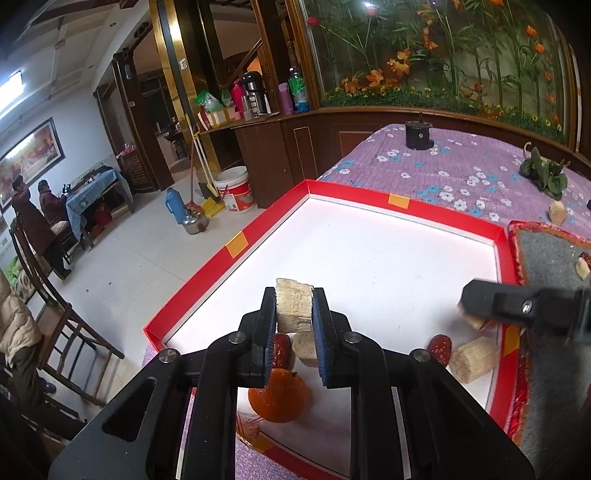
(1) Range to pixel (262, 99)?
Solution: 5.0 ft.
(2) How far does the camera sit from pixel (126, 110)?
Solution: 7.8 ft.
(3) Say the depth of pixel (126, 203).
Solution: 9.1 ft.
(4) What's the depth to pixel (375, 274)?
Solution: 0.6 ft.
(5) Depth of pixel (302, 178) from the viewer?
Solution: 5.3 ft.
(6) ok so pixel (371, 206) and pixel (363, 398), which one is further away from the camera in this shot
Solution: Pixel (371, 206).
